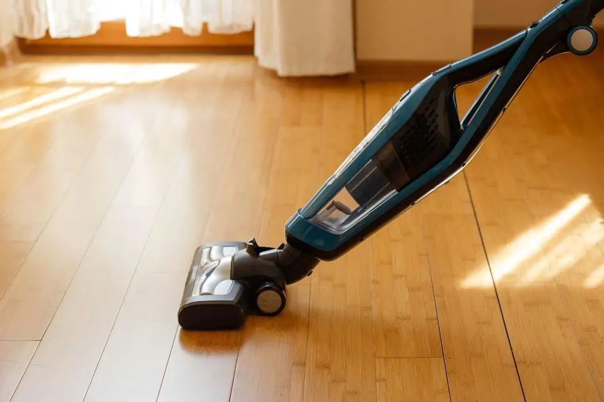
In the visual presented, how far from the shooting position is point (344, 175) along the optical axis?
1.50 m

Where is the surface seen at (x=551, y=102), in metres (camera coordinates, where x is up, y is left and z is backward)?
(0.35, -0.89, -2.85)

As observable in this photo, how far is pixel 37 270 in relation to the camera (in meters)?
1.89

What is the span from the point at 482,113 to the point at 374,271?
23.0 inches

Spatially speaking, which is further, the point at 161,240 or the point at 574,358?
the point at 161,240

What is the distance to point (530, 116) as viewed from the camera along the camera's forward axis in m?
2.73

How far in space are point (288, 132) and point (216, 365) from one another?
124cm

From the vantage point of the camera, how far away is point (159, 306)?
68.6 inches

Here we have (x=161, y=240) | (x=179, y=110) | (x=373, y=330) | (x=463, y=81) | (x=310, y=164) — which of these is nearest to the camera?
(x=463, y=81)

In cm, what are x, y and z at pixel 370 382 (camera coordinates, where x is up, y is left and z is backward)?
(-34, -13, -149)

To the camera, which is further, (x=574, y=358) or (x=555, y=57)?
(x=555, y=57)

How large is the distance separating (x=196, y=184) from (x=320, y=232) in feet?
2.73

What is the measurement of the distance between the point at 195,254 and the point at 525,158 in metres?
1.13

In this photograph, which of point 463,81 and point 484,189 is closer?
point 463,81

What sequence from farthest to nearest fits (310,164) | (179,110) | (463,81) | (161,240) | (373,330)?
1. (179,110)
2. (310,164)
3. (161,240)
4. (373,330)
5. (463,81)

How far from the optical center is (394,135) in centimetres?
143

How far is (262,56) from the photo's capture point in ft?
10.4

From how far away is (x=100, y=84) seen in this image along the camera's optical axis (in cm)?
312

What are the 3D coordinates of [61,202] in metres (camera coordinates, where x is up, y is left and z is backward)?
(0.00, 0.67, -2.21)

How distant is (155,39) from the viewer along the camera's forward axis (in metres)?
3.47

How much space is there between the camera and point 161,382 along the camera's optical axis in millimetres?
1509

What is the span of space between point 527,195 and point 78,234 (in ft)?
3.98

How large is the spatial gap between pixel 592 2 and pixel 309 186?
3.62ft
